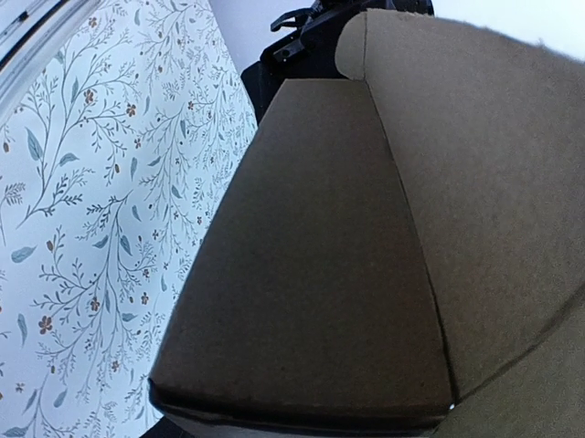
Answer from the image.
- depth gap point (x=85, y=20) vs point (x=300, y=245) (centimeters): 17.4
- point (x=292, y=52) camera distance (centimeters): 21.3
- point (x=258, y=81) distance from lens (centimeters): 22.7
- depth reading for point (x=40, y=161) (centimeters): 22.5
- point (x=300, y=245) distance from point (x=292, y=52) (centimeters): 19.2
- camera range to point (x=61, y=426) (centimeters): 21.1
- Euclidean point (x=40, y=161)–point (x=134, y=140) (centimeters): 15.3
